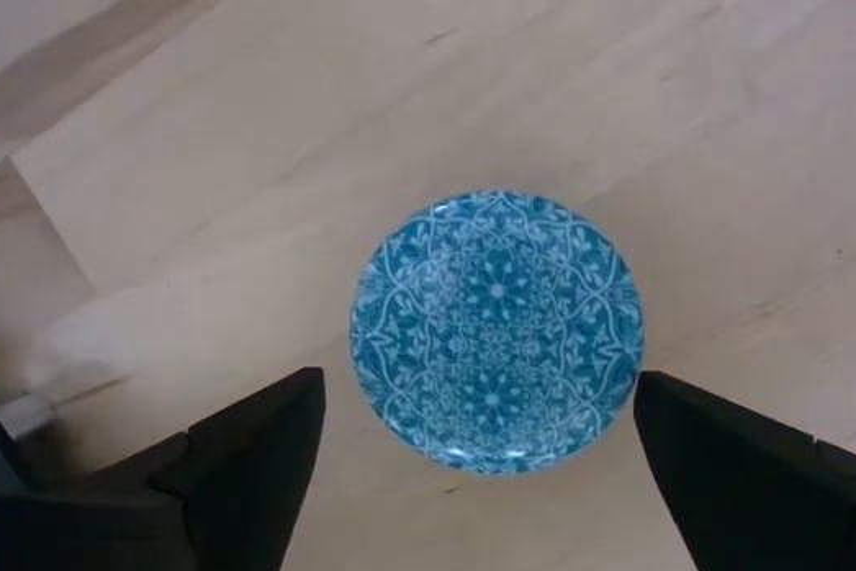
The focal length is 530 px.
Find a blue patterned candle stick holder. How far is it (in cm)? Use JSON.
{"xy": [498, 329], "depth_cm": 11.1}
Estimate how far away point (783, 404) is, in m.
0.15
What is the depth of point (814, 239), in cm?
13.8
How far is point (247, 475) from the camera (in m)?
0.07
